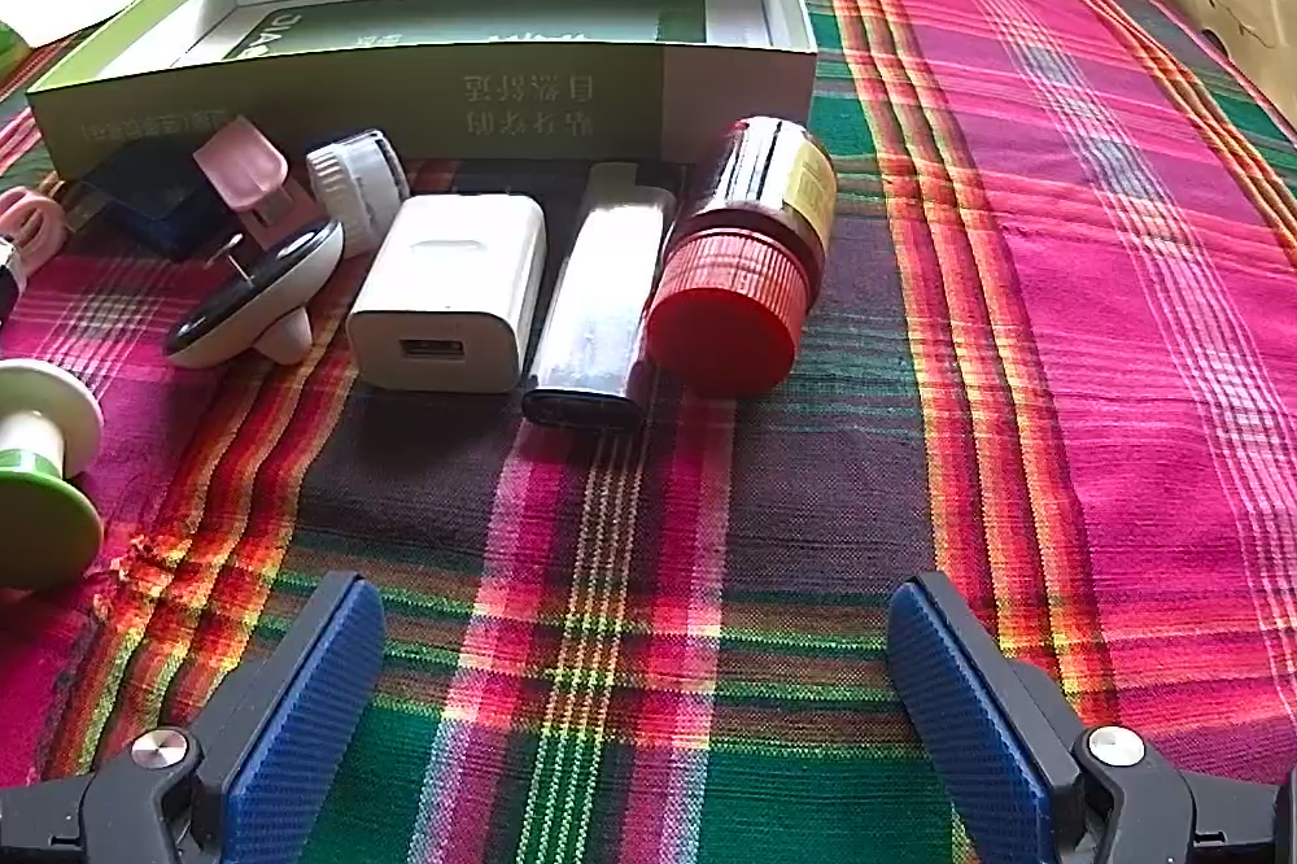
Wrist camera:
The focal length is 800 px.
how wide would u say the white charger near (x=442, y=312) is
In m, please. Format: JSON

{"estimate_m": 0.03}

